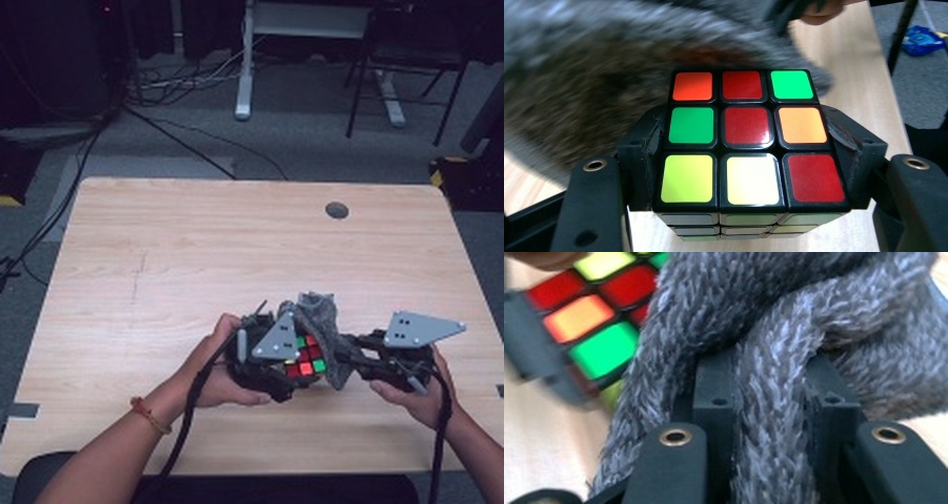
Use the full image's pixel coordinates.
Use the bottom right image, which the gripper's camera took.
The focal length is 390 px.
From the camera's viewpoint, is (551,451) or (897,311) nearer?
(897,311)

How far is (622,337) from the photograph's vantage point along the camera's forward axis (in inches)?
4.42

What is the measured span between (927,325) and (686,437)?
64 millimetres

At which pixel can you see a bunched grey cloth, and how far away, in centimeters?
(792, 267), 8.0 centimeters

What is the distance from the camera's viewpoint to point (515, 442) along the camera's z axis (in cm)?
22.9

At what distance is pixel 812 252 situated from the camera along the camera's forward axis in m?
0.080

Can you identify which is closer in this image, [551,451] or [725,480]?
[725,480]

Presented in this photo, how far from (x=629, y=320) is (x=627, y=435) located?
4.4cm

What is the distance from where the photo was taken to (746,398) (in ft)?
0.254

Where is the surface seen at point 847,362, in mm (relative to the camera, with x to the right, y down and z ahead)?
(29, -4, 91)

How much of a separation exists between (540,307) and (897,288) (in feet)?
0.319

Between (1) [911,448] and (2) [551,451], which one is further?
(2) [551,451]

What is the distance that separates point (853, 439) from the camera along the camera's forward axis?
0.072 metres

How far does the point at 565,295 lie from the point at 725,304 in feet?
0.205

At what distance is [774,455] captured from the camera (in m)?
0.073

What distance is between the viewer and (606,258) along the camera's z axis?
12.4 cm

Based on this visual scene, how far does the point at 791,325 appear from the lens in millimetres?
80

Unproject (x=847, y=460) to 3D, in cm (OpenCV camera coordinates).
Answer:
(2.2, 1.5, 7.0)
